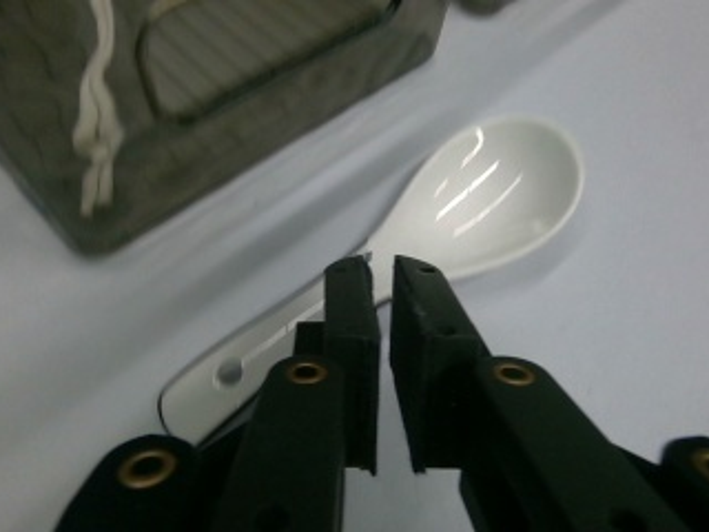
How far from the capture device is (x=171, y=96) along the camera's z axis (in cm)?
16.6

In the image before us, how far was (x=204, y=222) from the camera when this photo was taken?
0.15 m

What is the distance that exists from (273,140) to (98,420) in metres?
0.10

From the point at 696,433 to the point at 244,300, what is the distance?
0.13 meters

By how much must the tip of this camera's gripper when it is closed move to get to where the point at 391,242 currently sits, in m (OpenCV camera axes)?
(0.006, -0.015, 0.036)

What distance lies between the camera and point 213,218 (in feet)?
0.49

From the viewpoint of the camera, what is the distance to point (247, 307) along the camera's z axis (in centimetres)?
13.5

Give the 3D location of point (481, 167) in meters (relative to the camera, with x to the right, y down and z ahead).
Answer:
(0.043, -0.034, 0.166)

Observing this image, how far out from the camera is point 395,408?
0.11m

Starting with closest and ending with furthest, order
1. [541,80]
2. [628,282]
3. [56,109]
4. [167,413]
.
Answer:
1. [56,109]
2. [167,413]
3. [628,282]
4. [541,80]

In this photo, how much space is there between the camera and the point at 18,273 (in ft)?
0.44

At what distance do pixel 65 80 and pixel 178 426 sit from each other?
0.267ft

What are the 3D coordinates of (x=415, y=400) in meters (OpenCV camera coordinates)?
(0.010, 0.022, 0.080)

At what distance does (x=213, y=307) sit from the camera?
5.29 inches

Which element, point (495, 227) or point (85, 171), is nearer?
point (85, 171)

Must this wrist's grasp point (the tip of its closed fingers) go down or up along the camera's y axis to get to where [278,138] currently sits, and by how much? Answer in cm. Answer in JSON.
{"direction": "up", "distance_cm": 4.9}

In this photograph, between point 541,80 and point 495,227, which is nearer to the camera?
point 495,227

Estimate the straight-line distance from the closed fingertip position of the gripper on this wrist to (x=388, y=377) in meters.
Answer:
0.02

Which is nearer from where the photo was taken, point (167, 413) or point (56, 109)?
point (56, 109)

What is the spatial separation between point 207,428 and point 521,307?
9.3 centimetres

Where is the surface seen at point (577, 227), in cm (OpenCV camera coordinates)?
(7.2, -1.3, 15.8)

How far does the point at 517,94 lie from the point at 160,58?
135 mm

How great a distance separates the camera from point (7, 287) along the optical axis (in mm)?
131

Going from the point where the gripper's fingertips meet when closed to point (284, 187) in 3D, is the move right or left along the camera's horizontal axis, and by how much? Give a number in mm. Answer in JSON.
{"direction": "left", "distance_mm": 28}

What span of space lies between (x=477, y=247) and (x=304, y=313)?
2.27 inches

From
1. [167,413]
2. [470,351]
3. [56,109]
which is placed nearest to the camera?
[470,351]

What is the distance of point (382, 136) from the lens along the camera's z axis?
0.17m
